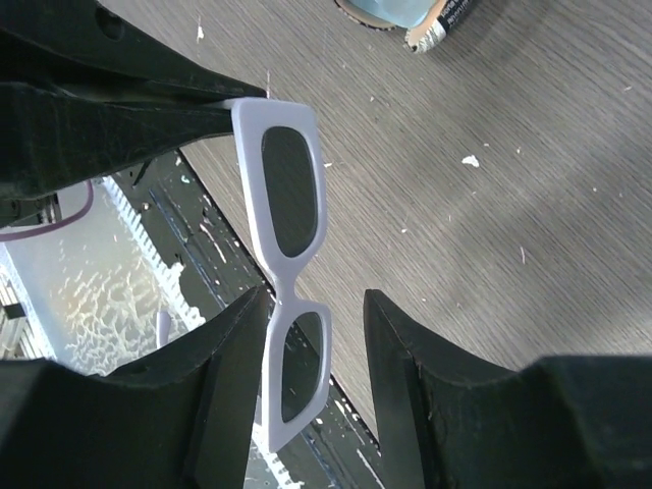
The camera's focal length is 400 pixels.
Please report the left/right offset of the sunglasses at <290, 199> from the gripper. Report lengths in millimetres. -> Left by 9 millimeters
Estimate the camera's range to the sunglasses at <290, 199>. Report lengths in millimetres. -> About 157 millimeters
